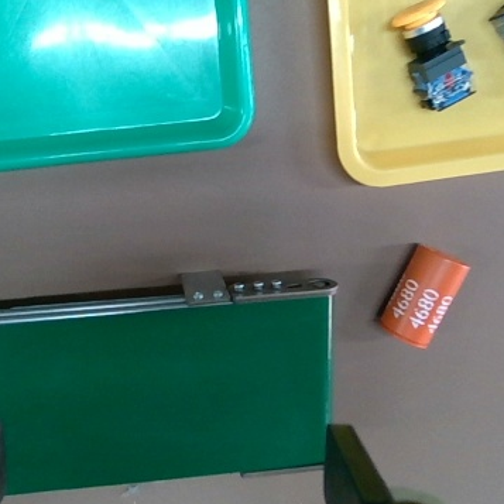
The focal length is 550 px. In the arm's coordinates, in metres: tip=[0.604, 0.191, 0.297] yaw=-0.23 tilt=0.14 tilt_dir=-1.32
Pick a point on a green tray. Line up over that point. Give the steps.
Green tray: pixel (65, 31)
Spot straight below the gripper: (164, 225)
Error right in the picture ~ -0.069 m
Error up in the picture ~ 0.152 m
Picture right, in the arm's axes = (cos(yaw), sin(yaw)) = (cos(-0.23), sin(-0.23)) = (0.974, -0.228)
Picture up, in the arm's axes = (-sin(yaw), cos(yaw)) = (0.228, 0.974)
Move = error right * picture right + error up * picture up = -0.069 * (0.974, -0.228) + 0.152 * (0.228, 0.974) = (-0.033, 0.164) m
New position = tip + move = (0.604, 0.191) + (-0.033, 0.164) = (0.571, 0.355) m
Length of the move = sqrt((-0.033)**2 + 0.164**2) = 0.167 m
Lined up before the move (within 0.02 m)? 0.167 >= 0.02, so no
